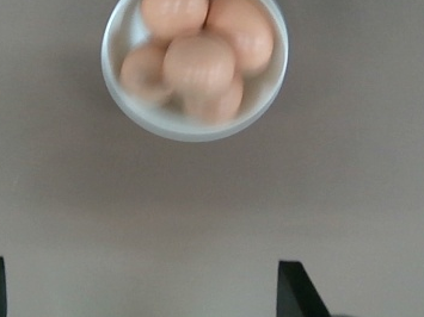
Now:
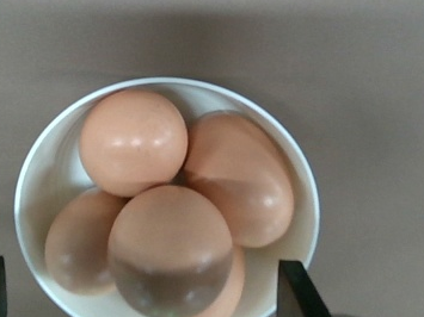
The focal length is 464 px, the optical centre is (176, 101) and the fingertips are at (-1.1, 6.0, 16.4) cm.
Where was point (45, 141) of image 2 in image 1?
[120, 7]
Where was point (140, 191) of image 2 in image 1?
[179, 36]
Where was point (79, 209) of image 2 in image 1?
[142, 50]
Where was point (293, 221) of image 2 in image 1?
[272, 56]
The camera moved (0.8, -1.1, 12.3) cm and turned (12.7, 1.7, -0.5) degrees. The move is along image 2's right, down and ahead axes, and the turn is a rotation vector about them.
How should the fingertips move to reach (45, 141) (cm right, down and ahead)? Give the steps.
In image 1: (120, 7)
Lens distortion: small
Without the rotation = (120, 7) rotated by (-12.7, -1.7, 0.5) degrees = (108, 110)
Disparity in x = 108 - 45 = 63 px
Pixels from centre = 108 - 176 = -68 px
Depth = (focal length × move right - pixels from centre × move ahead) / disparity = (464 × 0.8 - (-68) × 12.3) / 63 = (371.2 - (-836.4)) / 63 = 1207.6 / 63 = 19.2 cm
Right of the camera = (x - centre x) × depth / focal length = (45 - 176) × 19.2 / 464 = -5.4 cm
Down from the camera = (y - centre y) × depth / focal length = (141 - 101) × 19.2 / 464 = 1.7 cm
From the fingertips = (right, down, depth) - fingertips = (-5.4, 1.7, 19.2) - (-1.1, 6.0, 16.4) = (-4.3, -4.3, 2.8) cm
Between the fingers? no
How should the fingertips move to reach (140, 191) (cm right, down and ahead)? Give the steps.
In image 1: (179, 36)
Lens distortion: small
Without the rotation = (179, 36) rotated by (-12.7, -1.7, 0.5) degrees = (165, 139)
Disparity in y = 139 - 191 = -52 px
Pixels from centre = 139 - 101 = 38 px
Depth = (focal length × move down - pixels from centre × move ahead) / disparity = (464 × (-1.1) - 38 × 12.3) / (-52) = (-510.4 - 467.4) / (-52) = -977.8 / (-52) = 18.8 cm
Right of the camera = (x - centre x) × depth / focal length = (140 - 176) × 18.8 / 464 = -1.5 cm
Down from the camera = (y - centre y) × depth / focal length = (191 - 101) × 18.8 / 464 = 3.6 cm
From the fingertips = (right, down, depth) - fingertips = (-1.5, 3.6, 18.8) - (-1.1, 6.0, 16.4) = (-0.4, -2.4, 2.4) cm
Between the fingers? no
